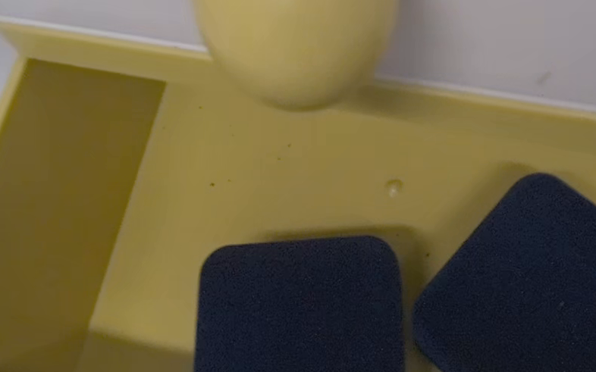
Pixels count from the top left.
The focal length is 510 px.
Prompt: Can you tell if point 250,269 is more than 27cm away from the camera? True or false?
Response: False

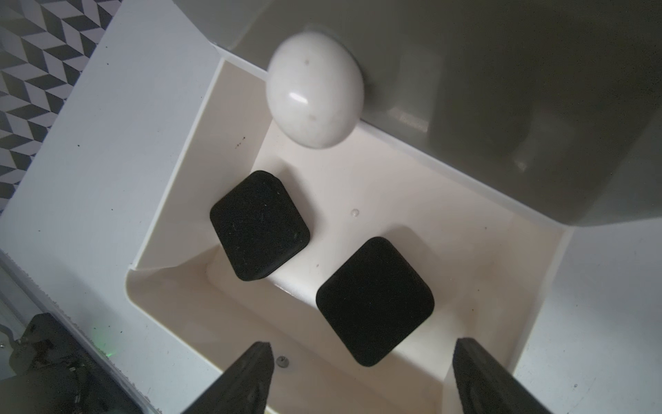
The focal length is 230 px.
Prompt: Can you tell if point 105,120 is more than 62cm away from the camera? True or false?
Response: False

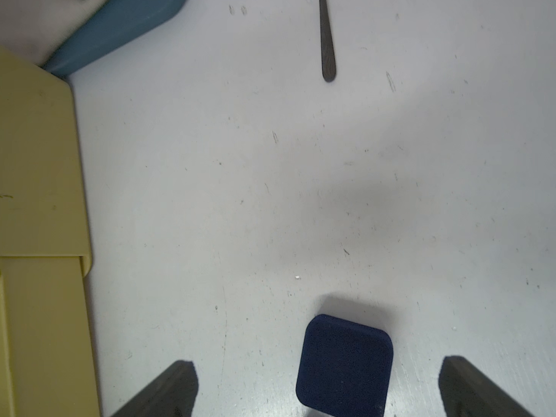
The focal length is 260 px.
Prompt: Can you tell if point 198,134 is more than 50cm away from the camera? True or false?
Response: False

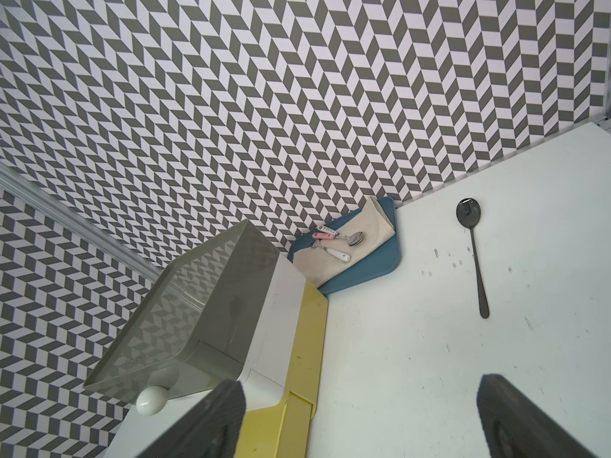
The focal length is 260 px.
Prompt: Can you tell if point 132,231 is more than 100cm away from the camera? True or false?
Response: False

